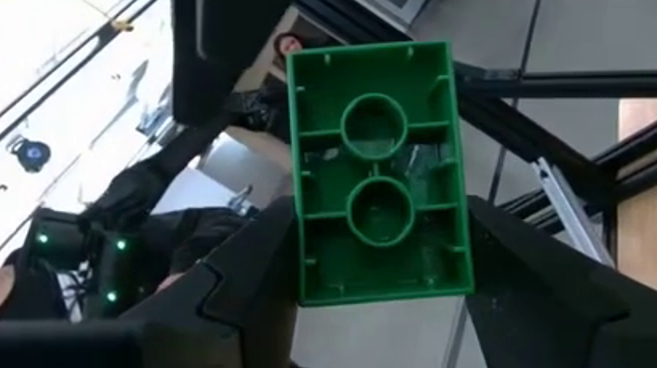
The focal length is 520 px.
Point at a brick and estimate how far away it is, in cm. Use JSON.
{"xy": [382, 172], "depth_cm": 9.9}
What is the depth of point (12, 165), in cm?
318.1
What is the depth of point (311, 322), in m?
3.988
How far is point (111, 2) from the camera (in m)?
3.669
